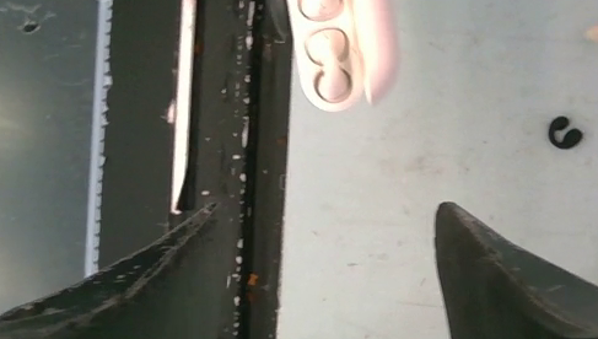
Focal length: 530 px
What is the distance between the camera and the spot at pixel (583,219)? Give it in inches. About 16.2 in.
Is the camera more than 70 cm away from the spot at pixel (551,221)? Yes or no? No
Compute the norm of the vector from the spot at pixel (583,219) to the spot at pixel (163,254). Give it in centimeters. roughly 39.7 cm
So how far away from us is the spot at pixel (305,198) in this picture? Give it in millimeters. Close to 434 mm.
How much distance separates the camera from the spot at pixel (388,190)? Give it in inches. I'd say 16.8 in.
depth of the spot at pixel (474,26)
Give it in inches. The camera is 16.4 in from the spot at pixel (474,26).
